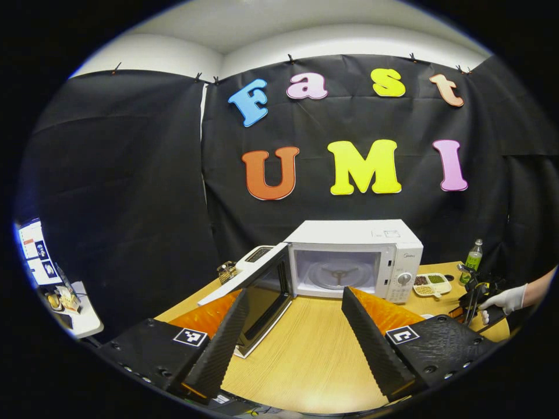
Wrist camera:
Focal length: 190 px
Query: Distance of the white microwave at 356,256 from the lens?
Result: 24.8 inches.
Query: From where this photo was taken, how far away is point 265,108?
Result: 34.9 inches.
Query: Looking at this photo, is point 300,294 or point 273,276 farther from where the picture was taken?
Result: Point 300,294.
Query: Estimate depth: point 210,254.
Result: 41.7 inches.
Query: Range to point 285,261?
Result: 20.5 inches.
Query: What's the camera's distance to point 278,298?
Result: 20.5 inches.
